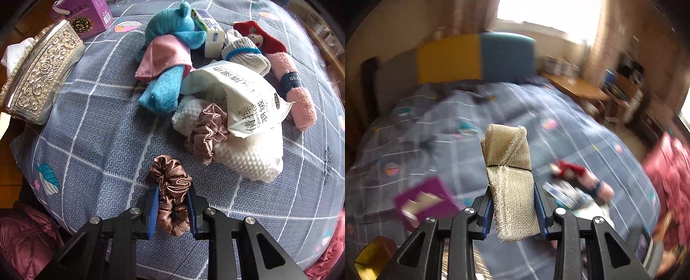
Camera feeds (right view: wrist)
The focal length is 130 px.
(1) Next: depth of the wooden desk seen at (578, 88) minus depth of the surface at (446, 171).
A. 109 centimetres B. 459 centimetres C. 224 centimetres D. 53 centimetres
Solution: D
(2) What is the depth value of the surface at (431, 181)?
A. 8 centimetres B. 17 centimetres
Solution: B
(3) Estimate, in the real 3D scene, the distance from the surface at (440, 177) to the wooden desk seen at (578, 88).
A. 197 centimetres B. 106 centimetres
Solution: B
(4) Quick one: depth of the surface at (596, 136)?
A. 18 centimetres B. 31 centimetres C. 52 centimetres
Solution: C
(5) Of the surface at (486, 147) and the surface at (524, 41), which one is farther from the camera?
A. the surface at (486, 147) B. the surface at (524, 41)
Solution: B
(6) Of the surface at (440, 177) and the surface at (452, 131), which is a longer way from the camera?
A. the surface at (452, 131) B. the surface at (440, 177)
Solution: A
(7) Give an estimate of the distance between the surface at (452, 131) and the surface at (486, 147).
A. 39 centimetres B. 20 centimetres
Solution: A
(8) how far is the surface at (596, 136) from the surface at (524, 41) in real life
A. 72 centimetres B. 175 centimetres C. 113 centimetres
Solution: A
